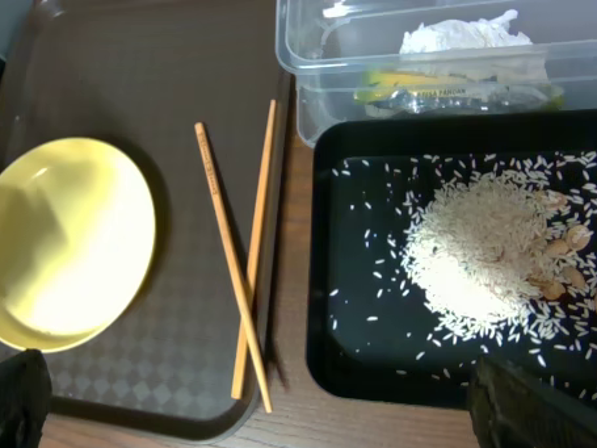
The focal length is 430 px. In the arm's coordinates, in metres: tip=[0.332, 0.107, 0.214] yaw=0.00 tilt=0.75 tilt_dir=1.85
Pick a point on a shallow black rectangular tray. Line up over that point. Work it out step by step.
Shallow black rectangular tray: pixel (360, 350)
Spot straight below the gripper: (331, 372)
Error right in the picture ≈ 0.020 m
Error up in the picture ≈ 0.015 m
Picture right, in the arm's axes = (cos(yaw), sin(yaw)) = (cos(0.00), sin(0.00)) = (1.000, 0.000)
Picture up, in the arm's axes = (-sin(yaw), cos(yaw)) = (0.000, 1.000)
Move = error right × picture right + error up × picture up = 0.020 × (1.000, 0.000) + 0.015 × (0.000, 1.000) = (0.020, 0.015) m
Goal = tip + move = (0.332, 0.107) + (0.020, 0.015) = (0.352, 0.122) m
Length of the move = √(0.020² + 0.015²) = 0.025 m
Already lined up (within 0.02 m)? 0.025 ≥ 0.02, so no
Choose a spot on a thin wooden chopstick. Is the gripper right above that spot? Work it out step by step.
Thin wooden chopstick: pixel (240, 289)
Spot straight below the gripper: (331, 372)
Error right in the picture ≈ -0.065 m
Error up in the picture ≈ 0.059 m
Picture right, in the arm's axes = (cos(yaw), sin(yaw)) = (cos(0.00), sin(0.00)) = (1.000, 0.000)
Picture up, in the arm's axes = (-sin(yaw), cos(yaw)) = (0.000, 1.000)
Move = error right × picture right + error up × picture up = -0.065 × (1.000, 0.000) + 0.059 × (0.000, 1.000) = (-0.065, 0.059) m
Goal = tip + move = (0.332, 0.107) + (-0.065, 0.059) = (0.267, 0.166) m
Length of the move = √((-0.065)² + 0.059²) = 0.088 m
Lined up (within 0.02 m)? 0.088 ≥ 0.02, so no
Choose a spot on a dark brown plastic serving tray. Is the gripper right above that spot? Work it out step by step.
Dark brown plastic serving tray: pixel (127, 70)
Spot straight below the gripper: (331, 372)
Error right in the picture ≈ -0.183 m
Error up in the picture ≈ 0.276 m
Picture right, in the arm's axes = (cos(yaw), sin(yaw)) = (cos(0.00), sin(0.00)) = (1.000, 0.000)
Picture up, in the arm's axes = (-sin(yaw), cos(yaw)) = (0.000, 1.000)
Move = error right × picture right + error up × picture up = -0.183 × (1.000, 0.000) + 0.276 × (0.000, 1.000) = (-0.183, 0.276) m
Goal = tip + move = (0.332, 0.107) + (-0.183, 0.276) = (0.149, 0.383) m
Length of the move = √((-0.183)² + 0.276²) = 0.331 m
Lined up (within 0.02 m)? 0.331 ≥ 0.02, so no
